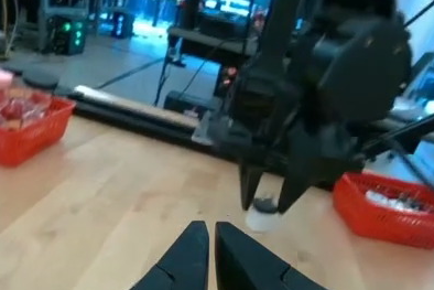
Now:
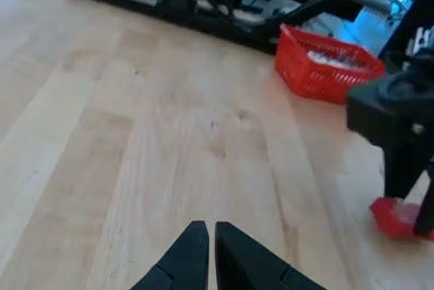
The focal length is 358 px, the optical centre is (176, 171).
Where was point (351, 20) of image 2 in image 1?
[412, 152]
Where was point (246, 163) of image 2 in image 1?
out of view
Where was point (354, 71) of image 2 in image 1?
[416, 214]
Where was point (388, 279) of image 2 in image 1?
out of view
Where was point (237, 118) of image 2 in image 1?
[296, 261]
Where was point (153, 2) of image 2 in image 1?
[216, 145]
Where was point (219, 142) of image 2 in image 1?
hidden
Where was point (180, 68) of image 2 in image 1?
[240, 208]
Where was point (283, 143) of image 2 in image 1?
out of view
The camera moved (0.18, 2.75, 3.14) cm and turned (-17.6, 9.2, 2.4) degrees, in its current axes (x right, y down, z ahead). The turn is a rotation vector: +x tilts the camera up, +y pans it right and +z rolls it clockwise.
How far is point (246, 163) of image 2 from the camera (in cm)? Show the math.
Same point in image 1: out of view, so can't triangulate
Depth by eye ~ 34.3 cm
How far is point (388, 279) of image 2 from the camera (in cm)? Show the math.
Same point in image 1: out of view, so can't triangulate
Depth by eye ~ 28.2 cm
